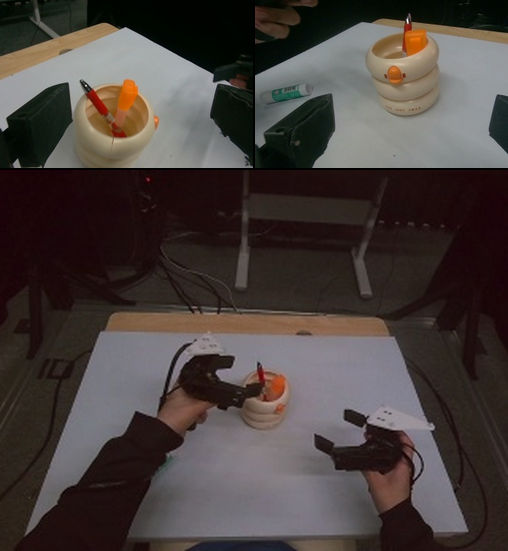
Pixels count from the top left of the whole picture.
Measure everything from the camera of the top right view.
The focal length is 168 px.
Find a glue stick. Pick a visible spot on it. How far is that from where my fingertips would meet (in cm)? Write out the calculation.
Where the fingertips would meet: at (407, 101), depth ≈ 11.2 cm
Glue stick: at (286, 92), depth ≈ 33.4 cm
Ahead = object depth − fingertip depth = 33.4 − 11.2 = 22.2 cm
Right of the fingertips ≈ -22.7 cm
Down from the fingertips ≈ -0.5 cm
Total distance = √(ahead² + right² + down²) = √(22.2² + (-22.7)² + (-0.5)²) = 31.8 cm
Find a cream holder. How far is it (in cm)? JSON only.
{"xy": [403, 79], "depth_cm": 20.3}
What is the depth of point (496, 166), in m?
0.183
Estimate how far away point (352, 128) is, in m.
0.261
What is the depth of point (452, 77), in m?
0.308
